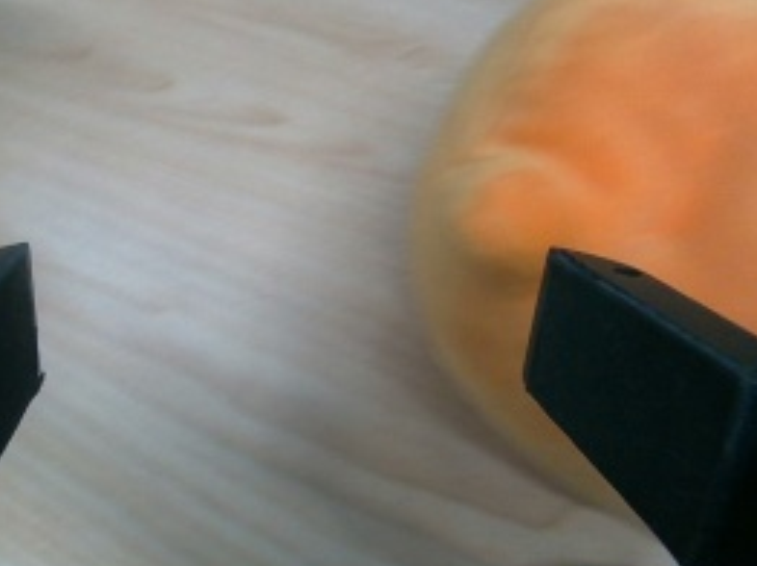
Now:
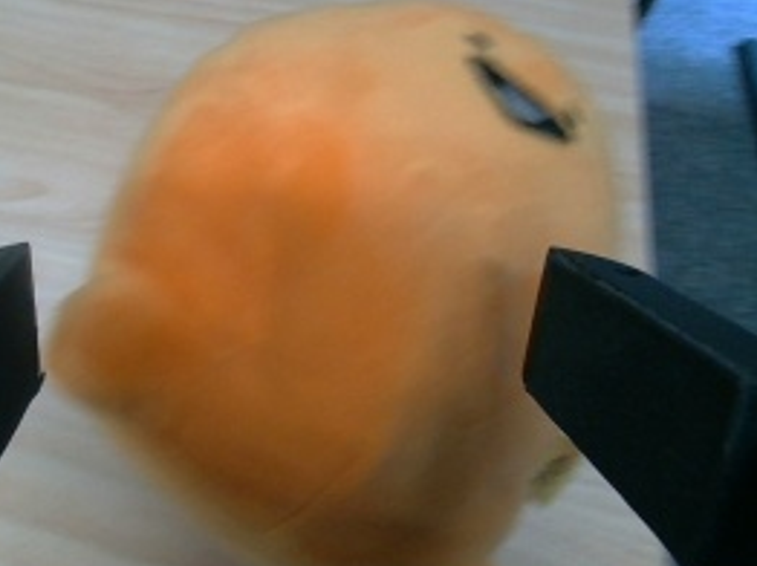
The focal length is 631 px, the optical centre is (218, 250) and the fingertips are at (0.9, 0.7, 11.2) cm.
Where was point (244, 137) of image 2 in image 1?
[677, 30]
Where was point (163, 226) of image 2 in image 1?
[574, 110]
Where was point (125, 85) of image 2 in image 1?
[358, 33]
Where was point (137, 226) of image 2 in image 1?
[538, 110]
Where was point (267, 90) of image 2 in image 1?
out of view
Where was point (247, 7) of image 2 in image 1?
out of view
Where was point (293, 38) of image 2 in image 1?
out of view
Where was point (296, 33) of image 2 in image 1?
out of view
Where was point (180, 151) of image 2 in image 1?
[588, 44]
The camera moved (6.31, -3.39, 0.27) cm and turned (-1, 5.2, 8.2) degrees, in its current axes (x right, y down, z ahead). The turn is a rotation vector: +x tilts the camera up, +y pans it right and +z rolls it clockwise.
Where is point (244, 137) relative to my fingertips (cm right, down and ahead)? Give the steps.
In image 1: (677, 30)
Lens distortion: small
With the camera's turn undone = (677, 30) rotated by (1, -5.2, -8.2) degrees = (563, -26)
Shift in x = 563 − 244 = 319 px
Pixels from centre = 563 − 218 = 345 px
Depth = (focal length × move right − pixels from centre × move ahead) / shift = (631 × 6.31 − 345 × 0.27) / 319 = (3981.61 − 93.15) / 319 = 3888.46 / 319 = 12.2 cm
Right of the camera = (x − centre x) × depth / focal length = (244 − 218) × 12.2 / 631 = 0.5 cm
Down from the camera = (y − centre y) × depth / focal length = (137 − 250) × 12.2 / 631 = -2.2 cm
From the fingertips = (right, down, depth) − fingertips = (0.5, -2.2, 12.2) − (0.9, 0.7, 11.2) = (-0.4, -2.9, 1.0) cm
Would the fingertips close on that exact spot? no
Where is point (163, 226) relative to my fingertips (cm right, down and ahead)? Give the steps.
In image 1: (574, 110)
Lens distortion: small
With the camera's turn undone = (574, 110) rotated by (1, -5.2, -8.2) degrees = (481, 61)
Shift in x = 481 − 163 = 318 px
Pixels from centre = 481 − 218 = 263 px
Depth = (focal length × move right − pixels from centre × move ahead) / shift = (631 × 6.31 − 263 × 0.27) / 318 = (3981.61 − 71.01) / 318 = 3910.6 / 318 = 12.3 cm
Right of the camera = (x − centre x) × depth / focal length = (163 − 218) × 12.3 / 631 = -1.1 cm
Down from the camera = (y − centre y) × depth / focal length = (226 − 250) × 12.3 / 631 = -0.5 cm
From the fingertips = (right, down, depth) − fingertips = (-1.1, -0.5, 12.3) − (0.9, 0.7, 11.2) = (-2.0, -1.2, 1.1) cm
Would the fingertips close on that exact spot? maybe
